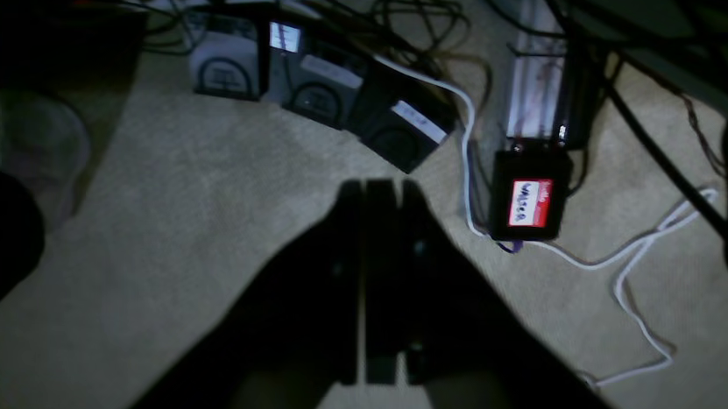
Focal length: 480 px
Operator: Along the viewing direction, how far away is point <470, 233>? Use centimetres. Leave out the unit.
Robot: 81
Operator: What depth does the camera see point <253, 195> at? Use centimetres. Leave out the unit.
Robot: 81
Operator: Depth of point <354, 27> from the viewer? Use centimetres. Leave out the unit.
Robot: 64
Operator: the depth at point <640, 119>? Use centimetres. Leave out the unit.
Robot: 69
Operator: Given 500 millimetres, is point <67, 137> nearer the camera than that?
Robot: no
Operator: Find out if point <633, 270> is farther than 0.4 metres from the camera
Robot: yes
